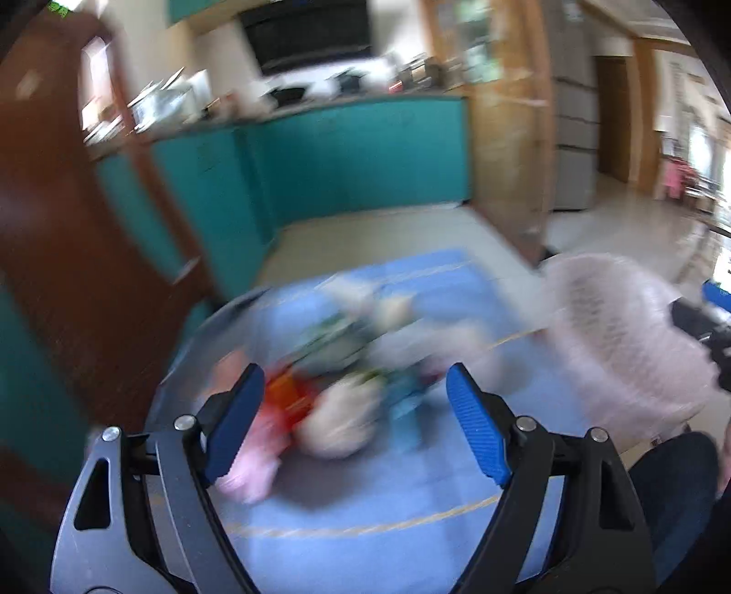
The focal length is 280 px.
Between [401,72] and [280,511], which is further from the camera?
[401,72]

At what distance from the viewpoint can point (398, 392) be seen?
22.1 cm

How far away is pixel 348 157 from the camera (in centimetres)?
154.3

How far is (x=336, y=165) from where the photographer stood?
5.145ft

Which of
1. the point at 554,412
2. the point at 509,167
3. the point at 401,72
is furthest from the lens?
the point at 401,72

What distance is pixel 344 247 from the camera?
1.467m

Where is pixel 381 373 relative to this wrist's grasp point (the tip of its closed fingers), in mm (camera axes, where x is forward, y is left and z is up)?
(97, -23, -31)

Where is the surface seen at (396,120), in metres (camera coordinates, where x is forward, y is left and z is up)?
(1.415, -0.249, 1.016)

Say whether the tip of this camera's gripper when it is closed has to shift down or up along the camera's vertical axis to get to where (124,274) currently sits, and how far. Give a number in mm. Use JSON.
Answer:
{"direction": "up", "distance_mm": 54}

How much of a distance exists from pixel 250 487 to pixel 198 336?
0.763ft

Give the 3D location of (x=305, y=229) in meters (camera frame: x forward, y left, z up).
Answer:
(1.735, 0.312, 0.410)

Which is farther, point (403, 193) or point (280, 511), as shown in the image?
point (403, 193)

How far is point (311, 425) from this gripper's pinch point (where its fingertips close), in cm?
9.3

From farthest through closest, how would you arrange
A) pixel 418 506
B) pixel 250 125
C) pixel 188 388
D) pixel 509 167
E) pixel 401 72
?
pixel 401 72 → pixel 250 125 → pixel 509 167 → pixel 188 388 → pixel 418 506

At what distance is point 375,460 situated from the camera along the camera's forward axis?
0.195 meters

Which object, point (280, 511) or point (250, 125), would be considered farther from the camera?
point (250, 125)

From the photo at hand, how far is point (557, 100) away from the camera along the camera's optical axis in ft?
3.637

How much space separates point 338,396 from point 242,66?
2.376 meters

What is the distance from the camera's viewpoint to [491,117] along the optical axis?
1117mm

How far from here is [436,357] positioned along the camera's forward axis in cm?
20.3

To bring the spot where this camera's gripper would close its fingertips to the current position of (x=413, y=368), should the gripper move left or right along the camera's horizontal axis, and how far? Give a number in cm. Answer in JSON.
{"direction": "right", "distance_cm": 4.7}

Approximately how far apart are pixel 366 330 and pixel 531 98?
3.790ft

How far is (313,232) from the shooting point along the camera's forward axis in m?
1.673

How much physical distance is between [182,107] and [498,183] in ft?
4.936

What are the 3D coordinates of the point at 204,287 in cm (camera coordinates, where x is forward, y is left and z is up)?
(37.5, 22.2, 0.9)

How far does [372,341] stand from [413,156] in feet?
5.262

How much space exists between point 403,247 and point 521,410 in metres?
1.241
